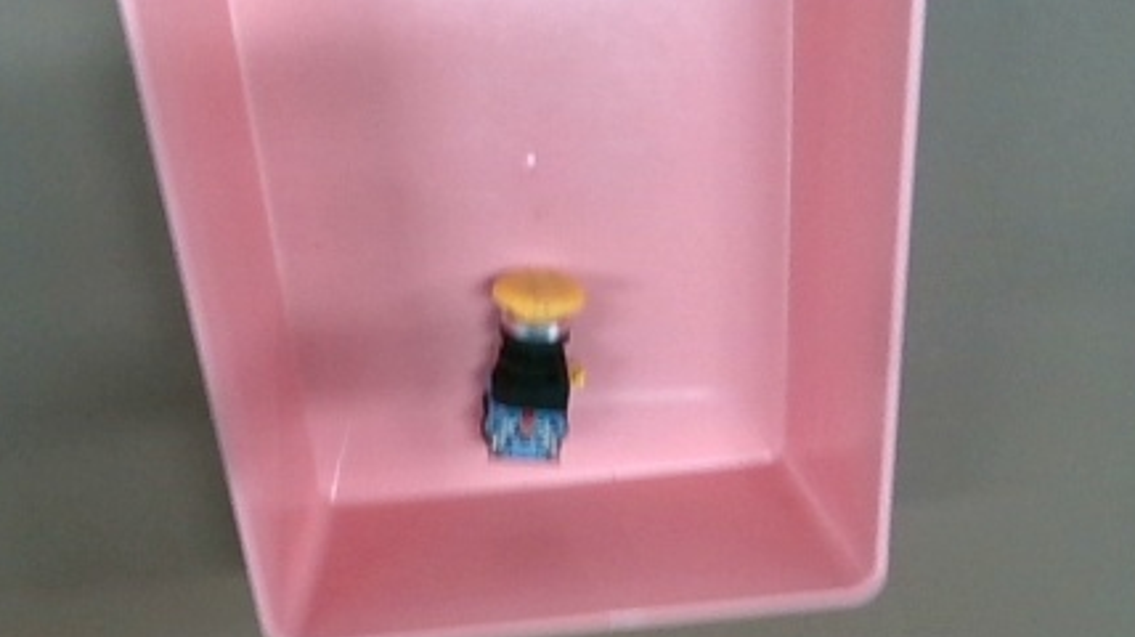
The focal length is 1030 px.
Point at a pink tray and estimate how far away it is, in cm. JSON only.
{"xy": [844, 184], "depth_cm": 37.7}
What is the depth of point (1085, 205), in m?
0.435
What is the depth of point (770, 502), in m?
0.457
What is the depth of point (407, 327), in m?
0.451
